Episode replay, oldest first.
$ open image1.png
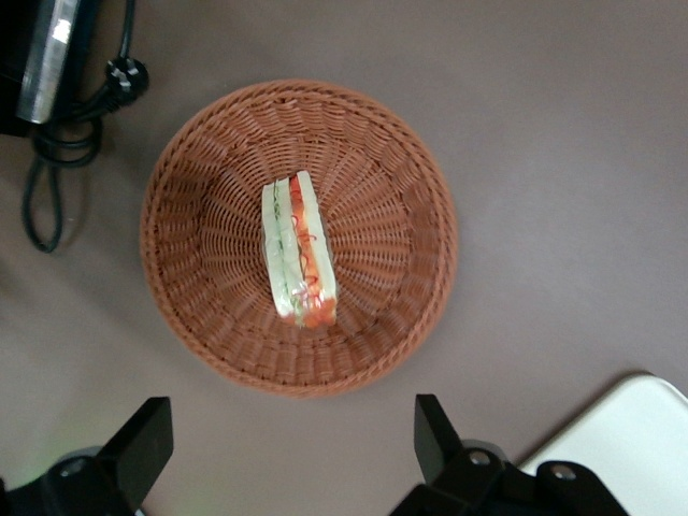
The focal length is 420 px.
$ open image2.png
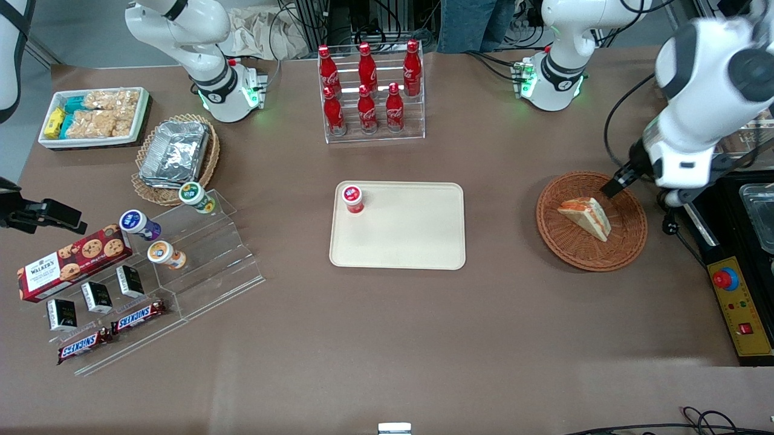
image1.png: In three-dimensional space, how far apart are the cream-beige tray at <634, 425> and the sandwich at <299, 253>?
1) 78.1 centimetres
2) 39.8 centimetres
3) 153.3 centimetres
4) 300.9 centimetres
2) 39.8 centimetres
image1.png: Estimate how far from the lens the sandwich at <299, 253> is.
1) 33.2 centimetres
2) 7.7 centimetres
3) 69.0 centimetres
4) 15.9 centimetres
1) 33.2 centimetres
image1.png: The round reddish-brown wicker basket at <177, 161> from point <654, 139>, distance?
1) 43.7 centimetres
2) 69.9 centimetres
1) 43.7 centimetres
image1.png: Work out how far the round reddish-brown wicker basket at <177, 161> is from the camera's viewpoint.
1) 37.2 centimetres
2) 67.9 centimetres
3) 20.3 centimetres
1) 37.2 centimetres
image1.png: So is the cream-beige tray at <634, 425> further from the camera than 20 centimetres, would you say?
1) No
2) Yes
2) Yes
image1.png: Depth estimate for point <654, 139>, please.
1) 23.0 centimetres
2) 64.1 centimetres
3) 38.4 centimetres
3) 38.4 centimetres
